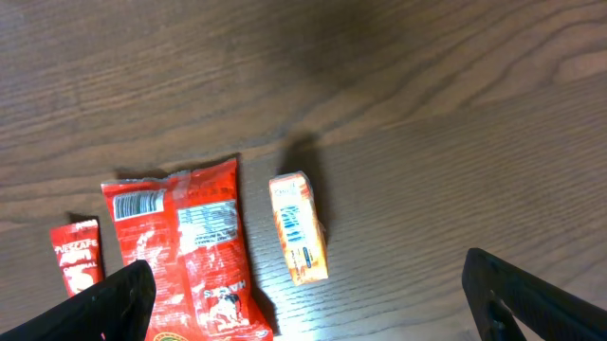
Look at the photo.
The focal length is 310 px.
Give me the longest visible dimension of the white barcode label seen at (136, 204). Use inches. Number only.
1.6
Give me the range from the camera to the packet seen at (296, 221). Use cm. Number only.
20.8
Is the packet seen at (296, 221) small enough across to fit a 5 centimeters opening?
Yes
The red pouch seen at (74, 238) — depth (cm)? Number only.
25.8
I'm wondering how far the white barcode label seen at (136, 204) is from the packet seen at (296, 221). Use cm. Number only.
12.7
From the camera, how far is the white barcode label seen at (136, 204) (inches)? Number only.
9.3
